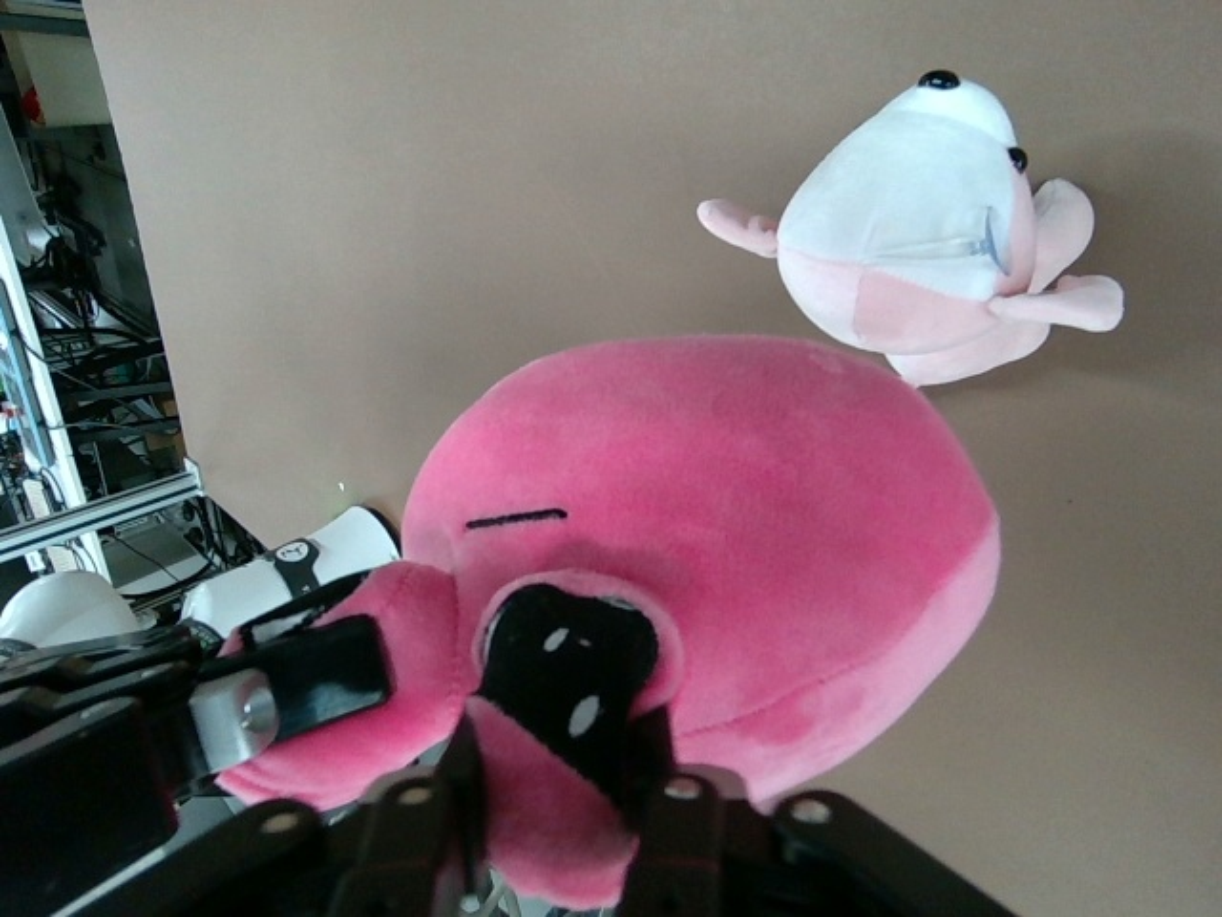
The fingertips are 37 centimeters off the work surface.
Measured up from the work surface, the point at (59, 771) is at 45 centimeters.
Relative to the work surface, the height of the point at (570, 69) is 0 centimeters.
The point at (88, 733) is 44 centimeters above the work surface.
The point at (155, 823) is 44 centimeters above the work surface.
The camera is 46 centimeters above the work surface.
